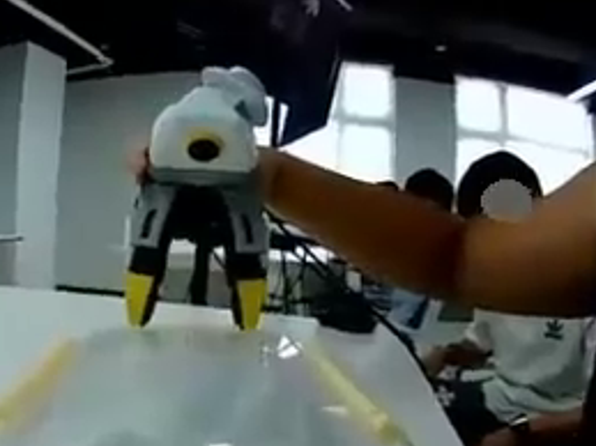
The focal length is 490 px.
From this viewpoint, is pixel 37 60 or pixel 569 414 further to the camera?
pixel 37 60

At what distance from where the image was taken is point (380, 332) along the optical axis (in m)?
0.757

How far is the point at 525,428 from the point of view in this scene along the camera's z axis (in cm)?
80.6

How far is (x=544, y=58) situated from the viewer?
4164mm

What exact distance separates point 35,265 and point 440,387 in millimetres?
4007

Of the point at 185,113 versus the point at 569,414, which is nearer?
the point at 185,113

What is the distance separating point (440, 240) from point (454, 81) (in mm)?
5019

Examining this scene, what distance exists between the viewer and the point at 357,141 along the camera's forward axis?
4973mm

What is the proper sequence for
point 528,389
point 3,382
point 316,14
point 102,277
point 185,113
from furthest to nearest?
point 102,277 → point 316,14 → point 528,389 → point 3,382 → point 185,113

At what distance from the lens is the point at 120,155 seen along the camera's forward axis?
489.2 centimetres

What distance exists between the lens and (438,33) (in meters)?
4.166

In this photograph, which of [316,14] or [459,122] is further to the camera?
[459,122]

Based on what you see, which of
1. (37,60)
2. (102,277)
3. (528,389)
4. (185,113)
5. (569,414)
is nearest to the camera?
(185,113)

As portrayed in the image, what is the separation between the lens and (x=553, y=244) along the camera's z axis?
370mm

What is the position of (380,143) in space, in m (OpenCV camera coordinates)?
(0.870, -0.829, 4.958)

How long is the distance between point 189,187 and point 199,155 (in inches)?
1.35

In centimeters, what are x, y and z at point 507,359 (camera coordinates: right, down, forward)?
(51.9, 29.9, 106.7)

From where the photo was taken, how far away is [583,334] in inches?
34.96

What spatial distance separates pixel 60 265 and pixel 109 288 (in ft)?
2.075

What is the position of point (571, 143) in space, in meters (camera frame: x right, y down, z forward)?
(3.132, -1.014, 4.847)

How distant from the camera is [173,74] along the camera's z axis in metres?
4.975

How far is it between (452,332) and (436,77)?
13.042 ft

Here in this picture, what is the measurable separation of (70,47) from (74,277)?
2.474m
